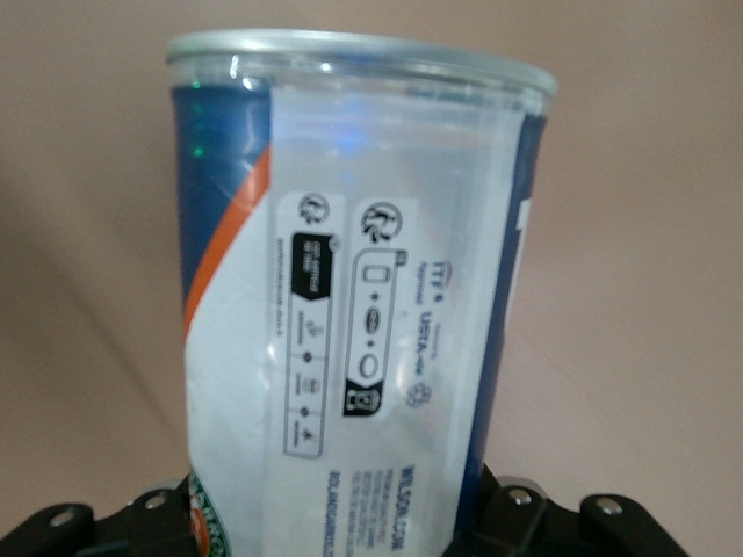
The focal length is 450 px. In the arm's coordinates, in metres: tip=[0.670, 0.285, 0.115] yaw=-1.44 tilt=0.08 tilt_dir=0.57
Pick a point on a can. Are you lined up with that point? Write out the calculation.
Can: at (360, 313)
Spot straight below the gripper: (361, 368)
Offset right in the image ≈ 0.011 m
Offset up in the image ≈ 0.058 m
Image right, in the arm's axes = (cos(yaw), sin(yaw)) = (cos(-1.44), sin(-1.44)) = (0.130, -0.991)
Image up, in the arm's axes = (-sin(yaw), cos(yaw)) = (0.991, 0.130)
Move = offset right × image right + offset up × image up = 0.011 × (0.130, -0.991) + 0.058 × (0.991, 0.130) = (0.059, -0.003) m
Goal = tip + move = (0.670, 0.285) + (0.059, -0.003) = (0.729, 0.282) m
Length of the move = √(0.059² + (-0.003)²) = 0.059 m
Lined up (within 0.02 m)? 0.059 ≥ 0.02, so no
